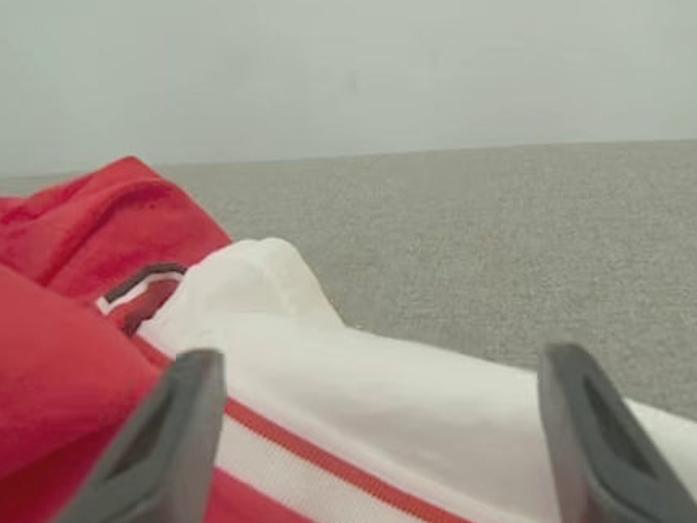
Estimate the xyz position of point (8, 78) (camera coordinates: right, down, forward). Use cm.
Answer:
(-26.5, -14.3, 65.7)

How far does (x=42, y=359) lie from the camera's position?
15.3 centimetres

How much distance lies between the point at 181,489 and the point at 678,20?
554mm

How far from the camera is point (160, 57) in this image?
0.627 metres

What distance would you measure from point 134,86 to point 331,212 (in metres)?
0.331

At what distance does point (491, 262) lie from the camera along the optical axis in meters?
0.308

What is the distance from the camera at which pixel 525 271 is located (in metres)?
0.298

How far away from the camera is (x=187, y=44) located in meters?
0.618

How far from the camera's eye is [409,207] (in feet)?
1.209

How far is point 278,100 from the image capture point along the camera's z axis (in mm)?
624

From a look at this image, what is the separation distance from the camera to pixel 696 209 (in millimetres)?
331

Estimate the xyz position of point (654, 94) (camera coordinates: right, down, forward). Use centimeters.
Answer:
(22.3, -12.1, 56.6)

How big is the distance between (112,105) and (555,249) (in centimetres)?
44.7

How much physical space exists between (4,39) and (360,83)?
10.98 inches

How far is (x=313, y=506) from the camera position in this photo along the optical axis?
6.24 inches

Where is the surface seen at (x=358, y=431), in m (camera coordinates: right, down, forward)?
(0.003, 0.036, 0.163)
